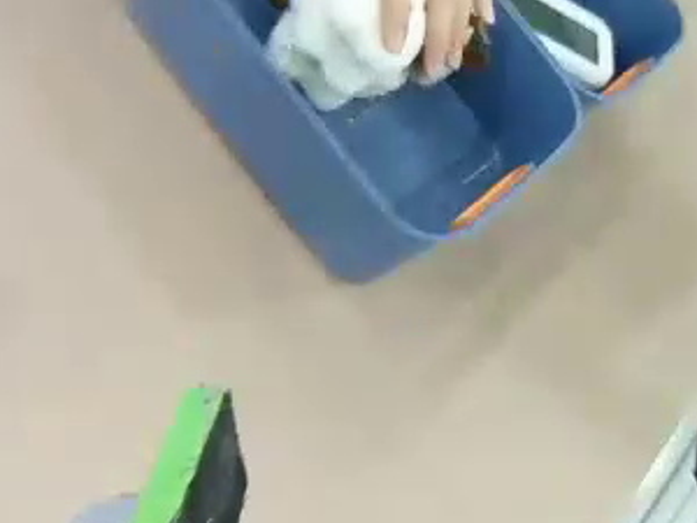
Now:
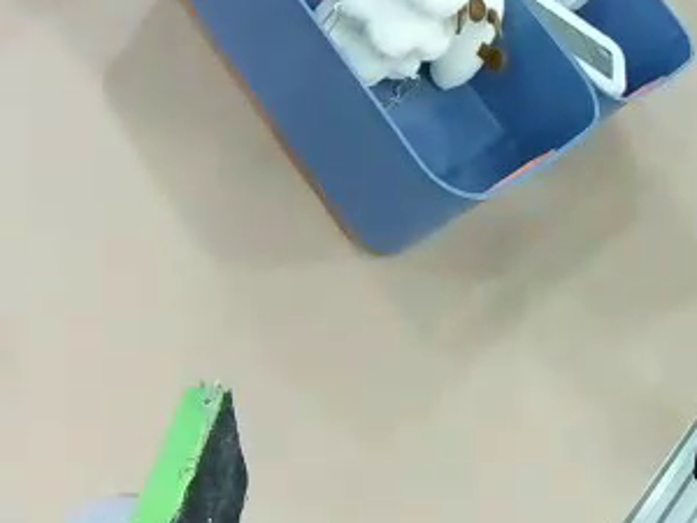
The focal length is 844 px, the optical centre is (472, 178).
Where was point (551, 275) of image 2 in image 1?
[535, 279]
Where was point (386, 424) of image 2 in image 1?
[365, 458]
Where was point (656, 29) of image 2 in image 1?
[645, 1]
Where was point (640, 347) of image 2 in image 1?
[628, 344]
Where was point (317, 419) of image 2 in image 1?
[295, 461]
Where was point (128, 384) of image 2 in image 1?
[105, 448]
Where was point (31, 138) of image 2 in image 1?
out of view
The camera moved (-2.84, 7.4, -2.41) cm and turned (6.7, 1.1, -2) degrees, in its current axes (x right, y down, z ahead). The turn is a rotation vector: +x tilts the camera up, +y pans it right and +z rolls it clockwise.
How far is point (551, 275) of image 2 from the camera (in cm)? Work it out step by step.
In image 1: (535, 279)
Lens distortion: small
With the camera's turn undone = (535, 279) rotated by (-6.7, -1.1, 2) degrees = (515, 383)
Shift in y = 383 - 275 = 108 px
Pixels from centre = 383 - 178 = 205 px
Depth = (focal length × move down - pixels from centre × move ahead) / shift = (844 × 7.4 - 205 × (-2.41)) / 108 = (6245.6 - (-494.05)) / 108 = 6739.65 / 108 = 62.4 cm
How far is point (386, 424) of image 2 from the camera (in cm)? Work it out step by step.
In image 1: (365, 458)
Lens distortion: too large to triangulate
Estimated depth ≈ 47.9 cm
